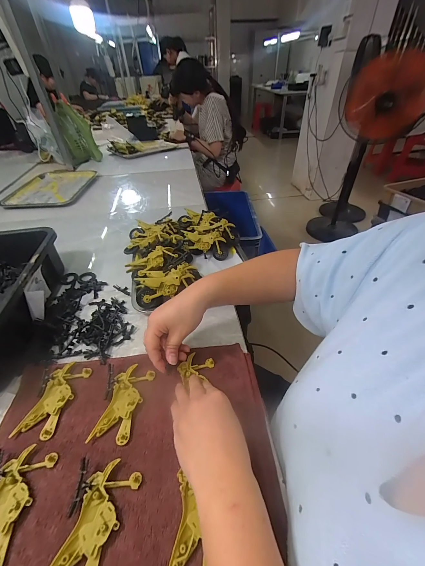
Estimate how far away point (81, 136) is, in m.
1.144
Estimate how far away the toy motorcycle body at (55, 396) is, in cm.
34.4
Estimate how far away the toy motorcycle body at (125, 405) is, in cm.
33.8
